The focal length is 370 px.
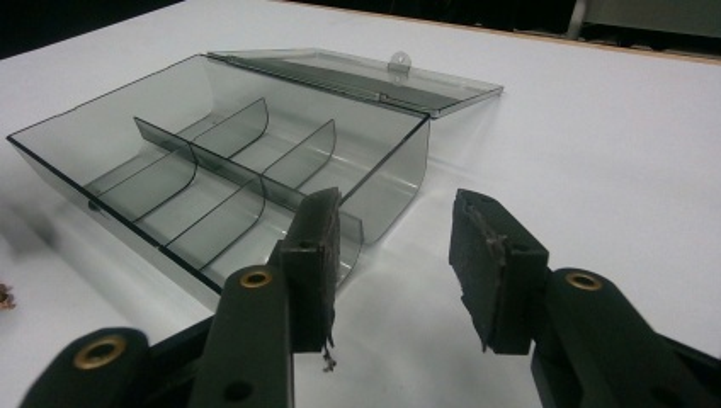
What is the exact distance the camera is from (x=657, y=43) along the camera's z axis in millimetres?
1609

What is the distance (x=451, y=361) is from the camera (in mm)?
136

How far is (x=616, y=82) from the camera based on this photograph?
0.925 ft

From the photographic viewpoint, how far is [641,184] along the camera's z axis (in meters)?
0.198

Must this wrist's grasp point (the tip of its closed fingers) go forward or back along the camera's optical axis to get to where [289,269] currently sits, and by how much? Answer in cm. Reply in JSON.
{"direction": "back", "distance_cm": 4.0}

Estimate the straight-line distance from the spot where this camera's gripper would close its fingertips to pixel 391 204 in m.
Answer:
0.063

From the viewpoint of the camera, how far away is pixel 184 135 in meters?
0.263

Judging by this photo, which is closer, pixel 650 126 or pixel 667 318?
pixel 667 318

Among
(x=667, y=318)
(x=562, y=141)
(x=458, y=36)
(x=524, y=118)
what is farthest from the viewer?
(x=458, y=36)

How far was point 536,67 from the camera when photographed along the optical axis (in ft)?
1.018

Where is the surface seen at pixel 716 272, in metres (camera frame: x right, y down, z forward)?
(0.152, 0.029, 0.156)

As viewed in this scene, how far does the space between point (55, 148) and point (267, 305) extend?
0.216 metres

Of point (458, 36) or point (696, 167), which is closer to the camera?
point (696, 167)

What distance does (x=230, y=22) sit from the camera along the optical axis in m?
0.454

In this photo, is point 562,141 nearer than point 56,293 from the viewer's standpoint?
No

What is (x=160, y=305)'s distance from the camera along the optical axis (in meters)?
0.162

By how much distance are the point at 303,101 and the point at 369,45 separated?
0.182 metres

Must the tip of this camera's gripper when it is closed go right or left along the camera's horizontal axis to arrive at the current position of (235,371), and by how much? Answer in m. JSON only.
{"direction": "left", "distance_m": 0.026}

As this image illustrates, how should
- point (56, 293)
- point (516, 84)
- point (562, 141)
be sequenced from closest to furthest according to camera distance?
point (56, 293) < point (562, 141) < point (516, 84)

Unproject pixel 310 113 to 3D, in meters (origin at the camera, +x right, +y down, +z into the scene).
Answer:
(-0.030, -0.055, 0.224)

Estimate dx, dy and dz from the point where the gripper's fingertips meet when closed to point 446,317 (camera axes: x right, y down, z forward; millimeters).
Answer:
(26, 39, 37)

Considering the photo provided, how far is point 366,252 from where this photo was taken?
176 mm

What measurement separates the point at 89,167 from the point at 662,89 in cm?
39.6

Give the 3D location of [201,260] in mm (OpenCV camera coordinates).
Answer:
(-73, 27, 171)

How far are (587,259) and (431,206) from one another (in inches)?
2.96

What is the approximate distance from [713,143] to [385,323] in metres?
0.229

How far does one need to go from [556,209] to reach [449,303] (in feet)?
0.270
